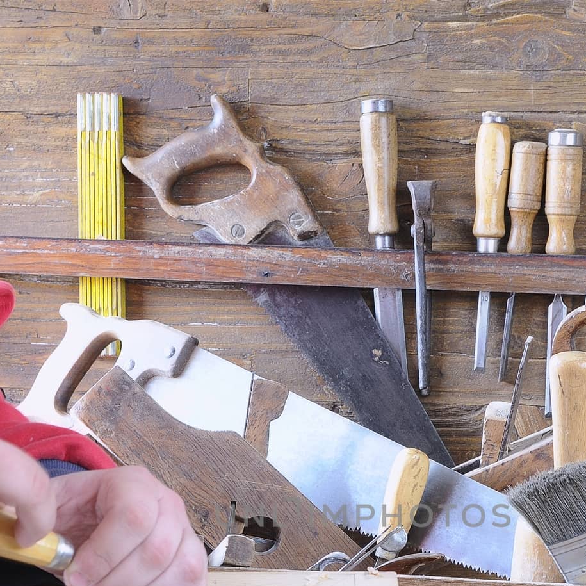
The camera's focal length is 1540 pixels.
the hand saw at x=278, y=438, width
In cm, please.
10.9
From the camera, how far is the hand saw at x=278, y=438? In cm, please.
145.6
